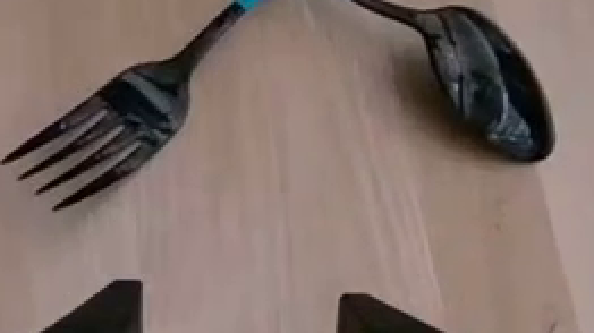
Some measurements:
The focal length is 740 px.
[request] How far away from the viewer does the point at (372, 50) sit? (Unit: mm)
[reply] The camera is 260 mm from the point at (372, 50).
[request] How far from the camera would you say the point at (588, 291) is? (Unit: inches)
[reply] Around 10.1 in.
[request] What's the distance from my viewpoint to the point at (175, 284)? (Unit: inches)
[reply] Somewhere near 8.1 in.
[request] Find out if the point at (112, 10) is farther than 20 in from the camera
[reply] No
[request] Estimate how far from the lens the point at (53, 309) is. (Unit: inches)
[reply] It's about 7.5 in away.
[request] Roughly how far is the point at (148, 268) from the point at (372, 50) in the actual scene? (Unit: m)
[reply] Roughly 0.111 m.
